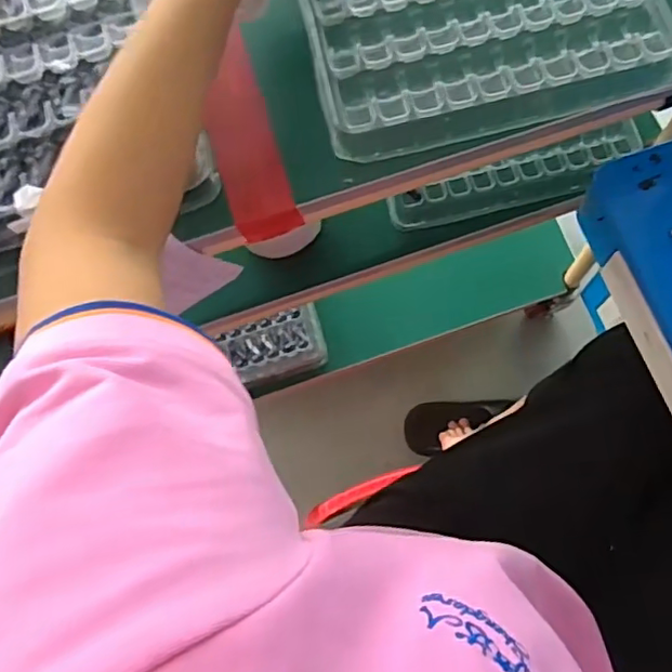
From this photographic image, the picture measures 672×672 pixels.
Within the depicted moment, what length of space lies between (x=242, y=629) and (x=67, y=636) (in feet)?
0.127

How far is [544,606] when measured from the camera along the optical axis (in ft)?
1.292

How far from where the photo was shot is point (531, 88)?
0.399 metres

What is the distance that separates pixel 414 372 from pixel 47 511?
102.7 centimetres

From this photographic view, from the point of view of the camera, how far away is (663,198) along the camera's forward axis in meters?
0.482

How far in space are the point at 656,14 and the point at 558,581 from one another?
0.405 metres

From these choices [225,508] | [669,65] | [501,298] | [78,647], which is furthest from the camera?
[501,298]

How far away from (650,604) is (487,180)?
1.375ft

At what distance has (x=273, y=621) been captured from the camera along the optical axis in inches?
6.77

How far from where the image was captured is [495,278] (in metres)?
0.944

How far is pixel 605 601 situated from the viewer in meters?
0.573

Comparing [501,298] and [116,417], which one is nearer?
[116,417]

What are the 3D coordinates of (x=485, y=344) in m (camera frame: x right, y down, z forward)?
(0.284, 0.013, 1.138)

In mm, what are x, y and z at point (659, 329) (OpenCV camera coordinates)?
(270, -6, 485)

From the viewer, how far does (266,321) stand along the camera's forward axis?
95.0 cm

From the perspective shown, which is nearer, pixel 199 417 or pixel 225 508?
pixel 225 508

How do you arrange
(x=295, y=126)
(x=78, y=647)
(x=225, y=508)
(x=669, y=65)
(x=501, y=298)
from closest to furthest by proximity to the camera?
(x=78, y=647) → (x=225, y=508) → (x=669, y=65) → (x=295, y=126) → (x=501, y=298)

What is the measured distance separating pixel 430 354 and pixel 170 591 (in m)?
1.033

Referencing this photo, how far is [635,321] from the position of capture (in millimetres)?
516

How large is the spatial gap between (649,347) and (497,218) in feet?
0.631

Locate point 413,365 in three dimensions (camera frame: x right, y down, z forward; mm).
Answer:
(152, 51, 1172)

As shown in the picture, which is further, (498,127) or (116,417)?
(498,127)

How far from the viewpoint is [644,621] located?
55.5 centimetres
